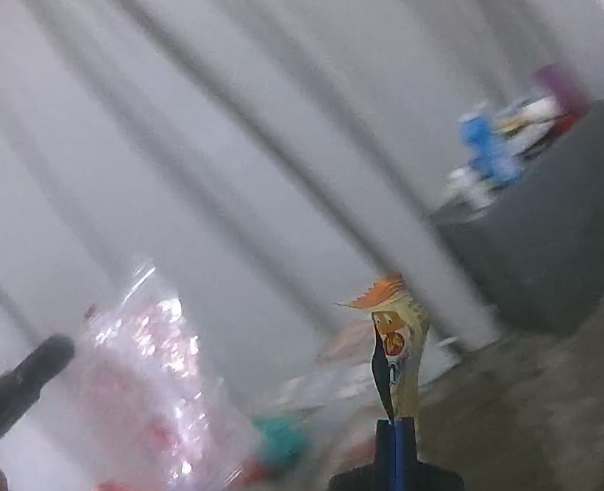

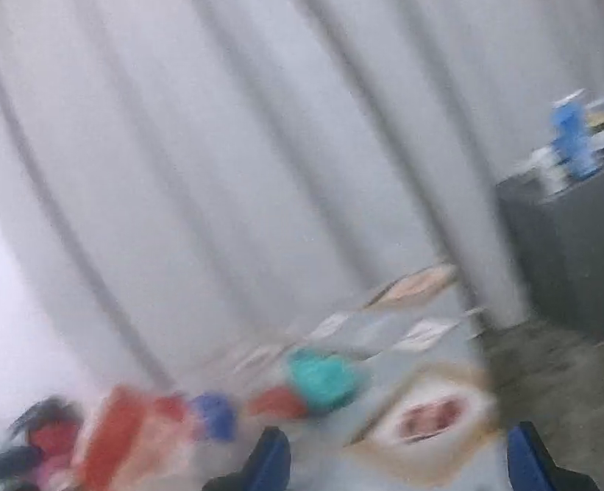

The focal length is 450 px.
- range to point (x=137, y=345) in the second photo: 1.61 metres.
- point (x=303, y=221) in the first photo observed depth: 1.25 metres.
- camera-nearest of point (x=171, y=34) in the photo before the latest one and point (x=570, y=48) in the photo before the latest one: Point (x=570, y=48) in the photo before the latest one.
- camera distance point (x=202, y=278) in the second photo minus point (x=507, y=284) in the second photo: 0.32 metres.
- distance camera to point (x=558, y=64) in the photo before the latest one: 1.18 metres.
